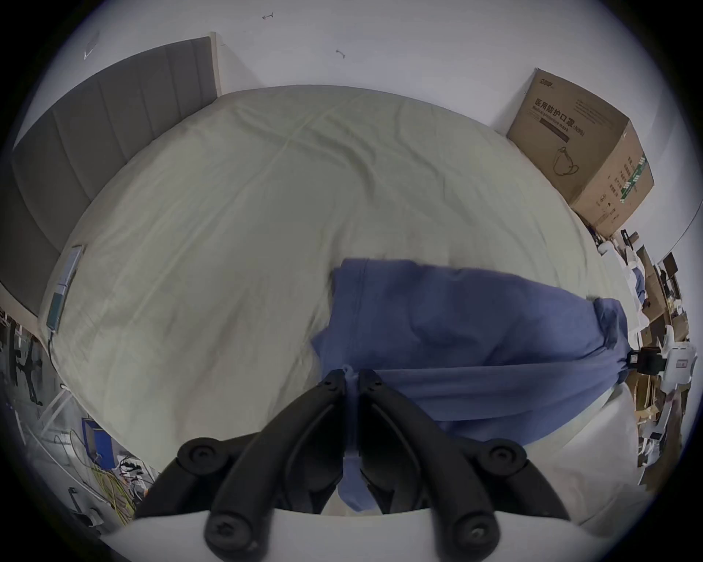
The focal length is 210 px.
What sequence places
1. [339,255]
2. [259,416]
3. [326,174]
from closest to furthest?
1. [259,416]
2. [339,255]
3. [326,174]

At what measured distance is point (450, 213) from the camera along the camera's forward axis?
245 millimetres

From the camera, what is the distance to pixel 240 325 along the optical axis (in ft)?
0.479

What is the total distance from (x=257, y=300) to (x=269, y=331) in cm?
2.8

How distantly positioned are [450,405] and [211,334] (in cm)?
18.8

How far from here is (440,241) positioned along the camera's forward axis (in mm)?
217

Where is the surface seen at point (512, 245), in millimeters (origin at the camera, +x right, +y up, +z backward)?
(231, 53, -240)

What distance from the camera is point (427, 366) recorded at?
136mm

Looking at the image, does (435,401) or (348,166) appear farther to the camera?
(348,166)

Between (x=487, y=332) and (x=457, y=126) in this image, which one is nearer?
(x=487, y=332)

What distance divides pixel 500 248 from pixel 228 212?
34.3cm

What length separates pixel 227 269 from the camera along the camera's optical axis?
169 millimetres

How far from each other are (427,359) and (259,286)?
146 millimetres

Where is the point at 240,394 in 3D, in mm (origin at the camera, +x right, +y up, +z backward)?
(-80, -81, -121)

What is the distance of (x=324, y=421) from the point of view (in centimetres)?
6.8

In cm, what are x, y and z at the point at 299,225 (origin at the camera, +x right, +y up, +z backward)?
(-5.3, 5.7, -20.3)

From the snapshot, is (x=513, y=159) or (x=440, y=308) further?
(x=513, y=159)

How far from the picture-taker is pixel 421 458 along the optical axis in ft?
0.142

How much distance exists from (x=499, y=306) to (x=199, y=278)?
27.0 cm

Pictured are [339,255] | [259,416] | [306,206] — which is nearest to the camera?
[259,416]

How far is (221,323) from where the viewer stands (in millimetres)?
144

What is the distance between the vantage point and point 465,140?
44.6 centimetres

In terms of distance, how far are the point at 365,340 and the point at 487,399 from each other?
10.4 cm
